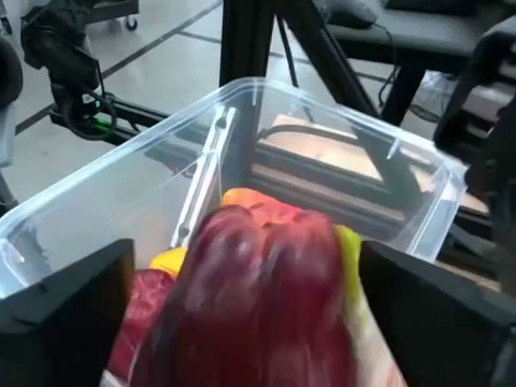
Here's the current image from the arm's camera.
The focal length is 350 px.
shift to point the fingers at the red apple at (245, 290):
left by 0.1 cm and down by 1.1 cm
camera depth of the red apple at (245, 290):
11.0 cm
